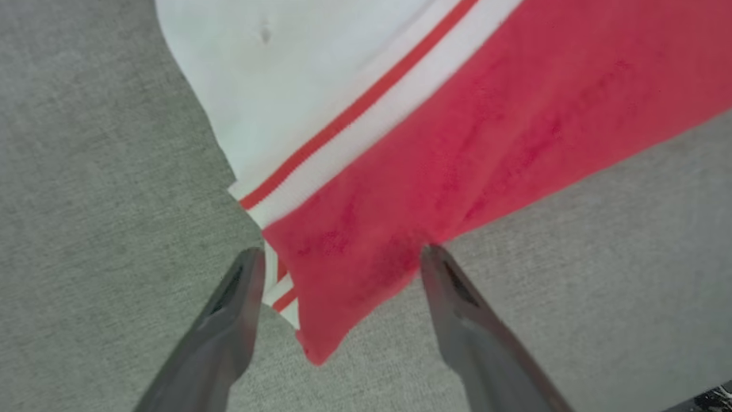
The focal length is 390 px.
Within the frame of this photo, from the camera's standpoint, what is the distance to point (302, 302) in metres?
0.130

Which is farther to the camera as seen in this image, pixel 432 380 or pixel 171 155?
pixel 432 380

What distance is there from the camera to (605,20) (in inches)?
4.87

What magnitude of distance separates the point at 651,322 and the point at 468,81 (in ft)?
0.400

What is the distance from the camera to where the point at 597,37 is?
124 mm

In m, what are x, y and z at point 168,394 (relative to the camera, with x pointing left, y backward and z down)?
(0.032, -0.060, 0.030)

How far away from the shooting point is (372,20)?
0.113m

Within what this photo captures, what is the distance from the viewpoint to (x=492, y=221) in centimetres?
13.7

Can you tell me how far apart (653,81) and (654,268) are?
0.226 feet

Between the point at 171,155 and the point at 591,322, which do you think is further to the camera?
the point at 591,322

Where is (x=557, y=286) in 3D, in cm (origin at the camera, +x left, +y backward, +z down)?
(-6.9, -14.4, 2.9)

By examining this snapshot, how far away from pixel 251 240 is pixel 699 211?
0.531 ft

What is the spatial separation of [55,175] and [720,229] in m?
0.234

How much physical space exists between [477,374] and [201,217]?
9.1cm

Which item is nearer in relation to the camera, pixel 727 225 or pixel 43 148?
pixel 43 148

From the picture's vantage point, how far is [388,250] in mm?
131

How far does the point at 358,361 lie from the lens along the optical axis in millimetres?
141

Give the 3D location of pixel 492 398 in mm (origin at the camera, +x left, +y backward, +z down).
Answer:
(-22, -70, 34)

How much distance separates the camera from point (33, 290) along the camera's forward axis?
0.118 m

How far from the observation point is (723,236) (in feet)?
0.492

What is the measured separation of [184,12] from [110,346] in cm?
11.0
